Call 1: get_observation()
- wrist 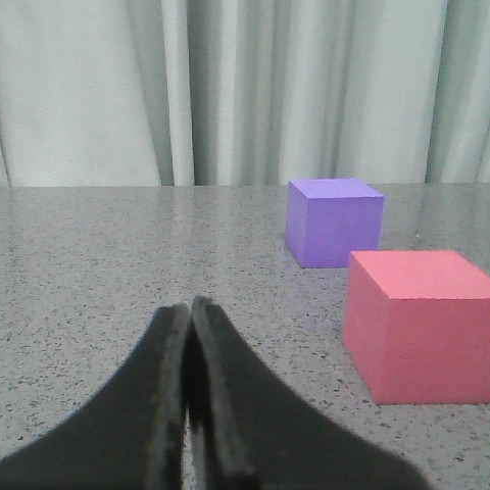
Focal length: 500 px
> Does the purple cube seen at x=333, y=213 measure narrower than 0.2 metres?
yes
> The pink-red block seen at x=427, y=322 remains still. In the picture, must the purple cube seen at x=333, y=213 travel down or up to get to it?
down
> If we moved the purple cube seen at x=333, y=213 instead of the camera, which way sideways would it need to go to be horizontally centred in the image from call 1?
left
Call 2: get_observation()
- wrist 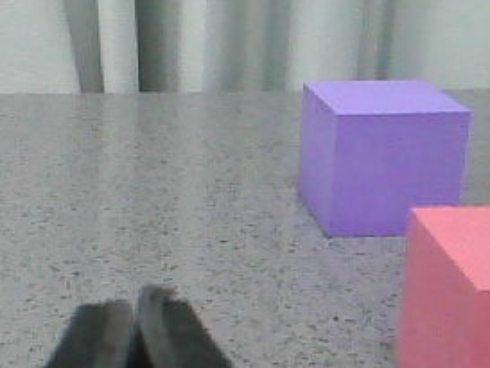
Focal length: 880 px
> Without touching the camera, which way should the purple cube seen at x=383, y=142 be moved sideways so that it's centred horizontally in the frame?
left
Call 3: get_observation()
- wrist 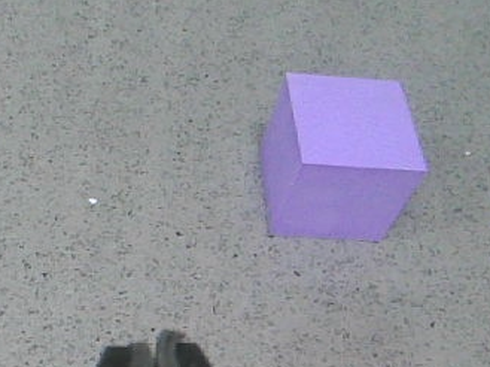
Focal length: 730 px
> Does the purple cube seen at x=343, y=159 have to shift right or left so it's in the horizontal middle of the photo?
left
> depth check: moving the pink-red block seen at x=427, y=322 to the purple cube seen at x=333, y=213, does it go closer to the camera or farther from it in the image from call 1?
farther
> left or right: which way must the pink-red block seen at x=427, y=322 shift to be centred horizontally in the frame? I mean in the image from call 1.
left
